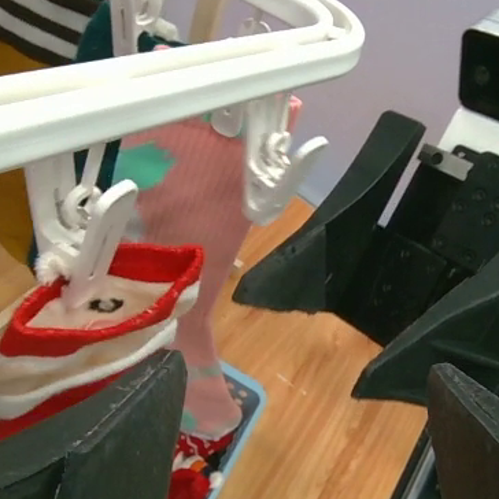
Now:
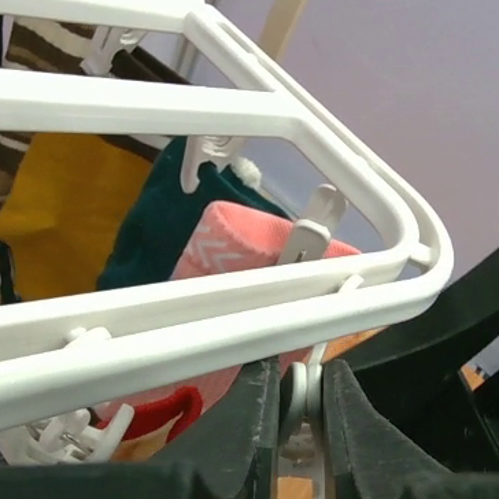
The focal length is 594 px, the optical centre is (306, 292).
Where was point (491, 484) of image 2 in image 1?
on the gripper
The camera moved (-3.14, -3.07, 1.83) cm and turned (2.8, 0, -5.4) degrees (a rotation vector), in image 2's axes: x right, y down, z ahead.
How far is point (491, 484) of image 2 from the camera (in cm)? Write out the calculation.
Match in image 1: it moves with the camera, so can't triangulate
Estimated depth ~ 3.4 cm
